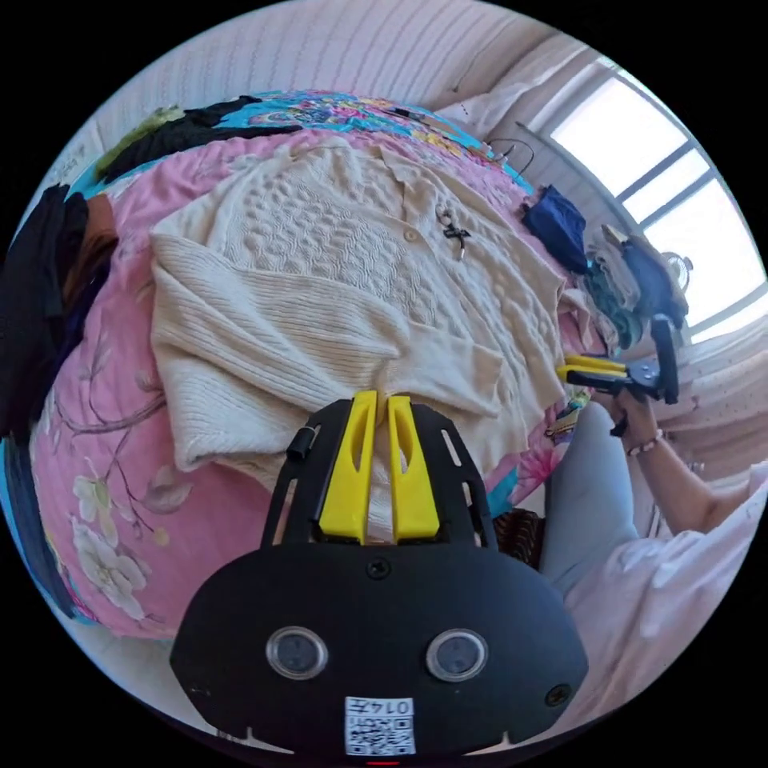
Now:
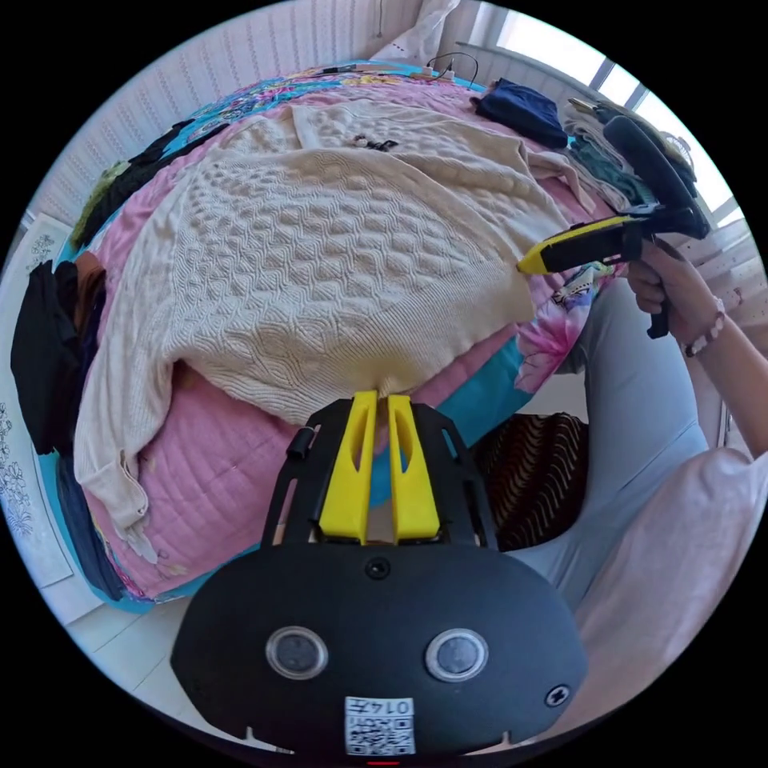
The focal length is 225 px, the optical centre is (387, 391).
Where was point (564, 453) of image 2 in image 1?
[525, 542]
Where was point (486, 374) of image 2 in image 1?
[494, 492]
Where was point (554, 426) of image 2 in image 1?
[520, 522]
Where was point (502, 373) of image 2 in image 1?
[503, 491]
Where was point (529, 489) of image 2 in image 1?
hidden
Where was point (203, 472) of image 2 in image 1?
hidden
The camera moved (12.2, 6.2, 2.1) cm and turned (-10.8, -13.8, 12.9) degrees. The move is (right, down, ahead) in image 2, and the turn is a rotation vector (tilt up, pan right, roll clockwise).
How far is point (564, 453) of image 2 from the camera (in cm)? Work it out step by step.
Same point in image 1: (525, 542)
Lens distortion: too large to triangulate
Depth by eye ≈ 26.2 cm
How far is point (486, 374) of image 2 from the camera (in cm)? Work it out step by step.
Same point in image 1: (494, 492)
Lens distortion: too large to triangulate
Depth by eye ≈ 21.3 cm
